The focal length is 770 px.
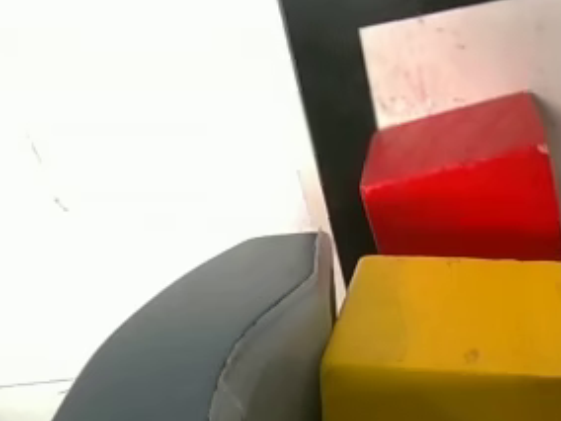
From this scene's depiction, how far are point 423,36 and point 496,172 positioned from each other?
0.150 feet

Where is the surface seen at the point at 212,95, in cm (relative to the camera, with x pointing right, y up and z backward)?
(-1.7, 2.9, -20.8)

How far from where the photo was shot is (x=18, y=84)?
0.217 m

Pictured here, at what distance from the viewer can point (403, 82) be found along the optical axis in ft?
0.644

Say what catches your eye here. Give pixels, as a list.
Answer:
- yellow cube [471,398]

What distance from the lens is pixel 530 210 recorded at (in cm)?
16.3

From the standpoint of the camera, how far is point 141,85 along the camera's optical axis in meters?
0.210

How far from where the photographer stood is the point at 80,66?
0.212 meters

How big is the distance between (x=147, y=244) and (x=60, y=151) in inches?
1.38

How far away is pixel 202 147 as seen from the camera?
214 millimetres

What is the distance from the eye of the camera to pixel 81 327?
247mm

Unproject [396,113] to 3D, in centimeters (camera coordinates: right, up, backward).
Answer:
(3.0, 2.4, -20.0)

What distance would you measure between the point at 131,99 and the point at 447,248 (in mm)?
95

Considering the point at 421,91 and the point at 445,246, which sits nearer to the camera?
the point at 445,246

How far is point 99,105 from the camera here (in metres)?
0.215

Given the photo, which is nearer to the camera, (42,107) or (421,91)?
(421,91)
